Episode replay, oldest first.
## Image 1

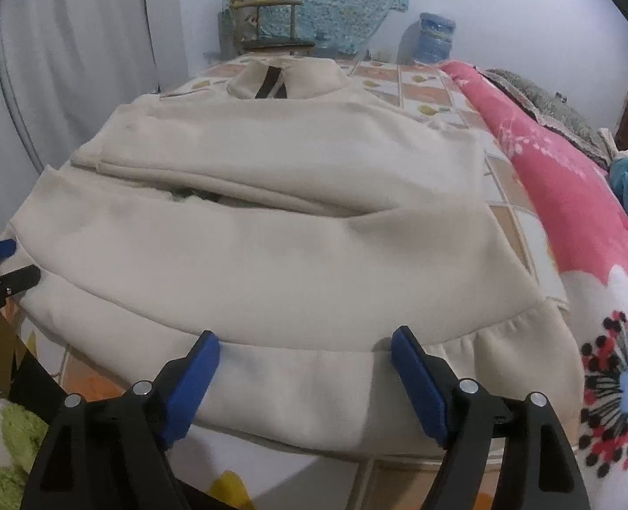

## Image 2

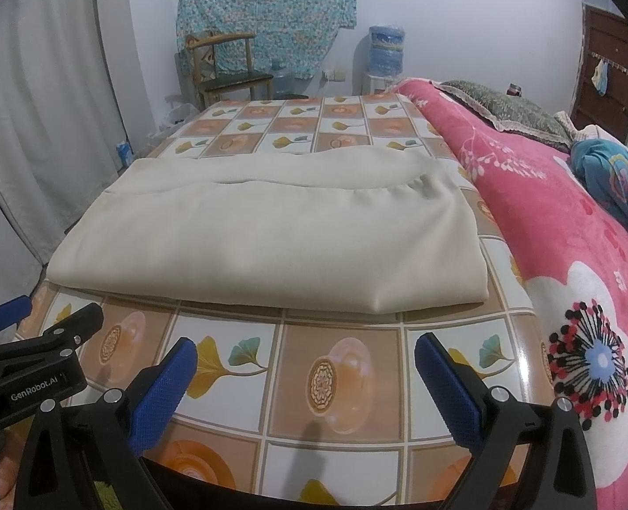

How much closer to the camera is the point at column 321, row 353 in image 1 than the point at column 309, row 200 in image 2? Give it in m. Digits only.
0.135

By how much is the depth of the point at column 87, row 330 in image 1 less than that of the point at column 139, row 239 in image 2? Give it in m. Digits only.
0.110

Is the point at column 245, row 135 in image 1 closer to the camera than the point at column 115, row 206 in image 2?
yes

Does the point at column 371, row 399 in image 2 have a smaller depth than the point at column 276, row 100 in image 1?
yes

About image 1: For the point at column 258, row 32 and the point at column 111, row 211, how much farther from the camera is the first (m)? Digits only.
1.261

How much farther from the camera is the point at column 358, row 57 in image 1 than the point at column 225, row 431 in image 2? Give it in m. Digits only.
1.422

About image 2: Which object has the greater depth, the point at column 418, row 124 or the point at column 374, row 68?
point at column 374, row 68

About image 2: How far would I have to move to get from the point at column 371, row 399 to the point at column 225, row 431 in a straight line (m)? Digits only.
0.104

